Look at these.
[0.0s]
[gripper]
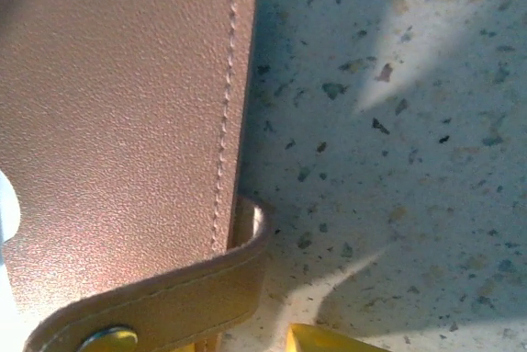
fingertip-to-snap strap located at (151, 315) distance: 4.0 cm
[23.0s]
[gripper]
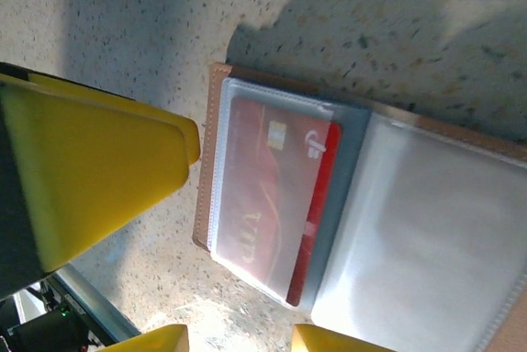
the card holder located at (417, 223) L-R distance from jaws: Right: 5.9 cm
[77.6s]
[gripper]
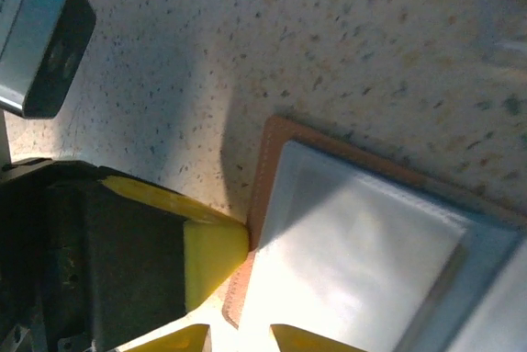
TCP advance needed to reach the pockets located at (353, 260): 2.7 cm
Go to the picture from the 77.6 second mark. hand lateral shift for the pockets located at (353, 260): Right: 3.6 cm
